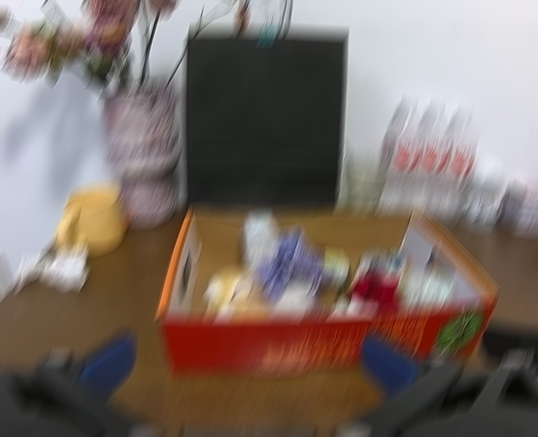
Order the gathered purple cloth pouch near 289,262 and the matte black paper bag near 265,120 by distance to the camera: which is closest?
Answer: the gathered purple cloth pouch
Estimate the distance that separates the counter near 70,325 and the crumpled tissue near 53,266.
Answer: 12.3 cm
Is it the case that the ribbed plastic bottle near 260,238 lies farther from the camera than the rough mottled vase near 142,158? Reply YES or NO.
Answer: NO
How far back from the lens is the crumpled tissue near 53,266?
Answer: 43.1 cm
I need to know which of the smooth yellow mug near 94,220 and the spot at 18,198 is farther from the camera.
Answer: the spot at 18,198
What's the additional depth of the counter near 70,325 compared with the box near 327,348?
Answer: 5.3 cm
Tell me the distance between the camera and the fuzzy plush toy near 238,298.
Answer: 32.2 cm
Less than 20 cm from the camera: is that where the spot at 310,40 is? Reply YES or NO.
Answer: NO
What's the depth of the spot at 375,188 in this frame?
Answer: 63.1 cm
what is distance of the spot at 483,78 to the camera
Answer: 60.7 cm
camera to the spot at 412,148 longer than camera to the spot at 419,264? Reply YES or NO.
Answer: YES
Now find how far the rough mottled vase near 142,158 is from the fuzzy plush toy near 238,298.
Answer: 34.0 cm
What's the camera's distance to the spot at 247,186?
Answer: 58.2 cm
